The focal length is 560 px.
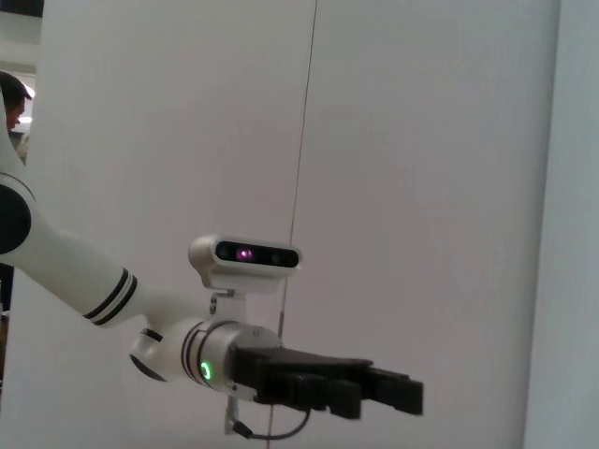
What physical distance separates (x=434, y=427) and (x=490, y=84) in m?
0.489

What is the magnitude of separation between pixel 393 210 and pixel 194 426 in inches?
15.38

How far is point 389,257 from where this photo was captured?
78.6 centimetres

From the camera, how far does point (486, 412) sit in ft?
2.584

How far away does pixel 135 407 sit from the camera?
2.402 ft

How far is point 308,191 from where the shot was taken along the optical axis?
77.5cm

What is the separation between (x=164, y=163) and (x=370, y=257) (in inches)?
12.03

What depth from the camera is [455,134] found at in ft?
2.649

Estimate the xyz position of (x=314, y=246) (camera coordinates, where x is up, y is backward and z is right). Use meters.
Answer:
(-0.028, -0.772, 0.012)

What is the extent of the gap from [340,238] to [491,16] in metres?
0.388

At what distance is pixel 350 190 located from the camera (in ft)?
2.570

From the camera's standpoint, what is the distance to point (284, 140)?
30.47 inches

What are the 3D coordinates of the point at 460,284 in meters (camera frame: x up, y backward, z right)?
(-0.083, -0.797, 0.216)

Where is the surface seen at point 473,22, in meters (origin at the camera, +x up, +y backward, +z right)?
(0.290, -0.815, 0.238)

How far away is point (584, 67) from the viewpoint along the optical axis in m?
0.766

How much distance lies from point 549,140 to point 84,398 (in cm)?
72.5

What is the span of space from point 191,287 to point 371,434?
314 millimetres

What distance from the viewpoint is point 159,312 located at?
1.644 ft
